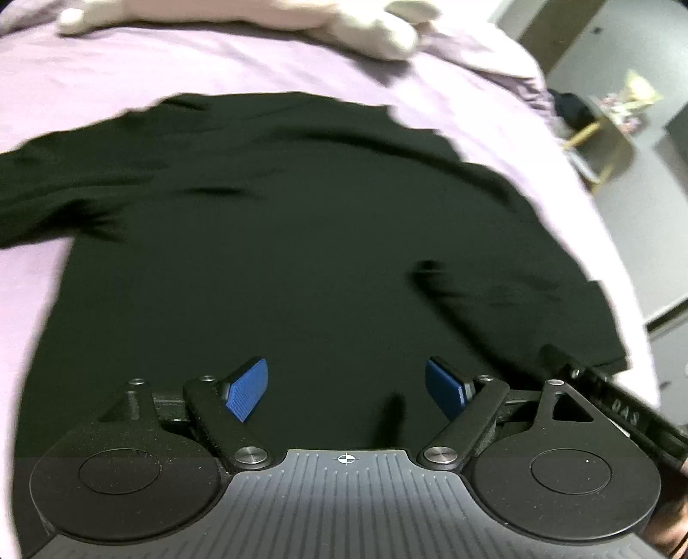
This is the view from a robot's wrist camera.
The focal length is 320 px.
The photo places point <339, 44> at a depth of 42 cm.
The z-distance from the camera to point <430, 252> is 24 cm.
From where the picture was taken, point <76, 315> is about 13 cm away.
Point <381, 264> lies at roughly 22 cm from the camera.
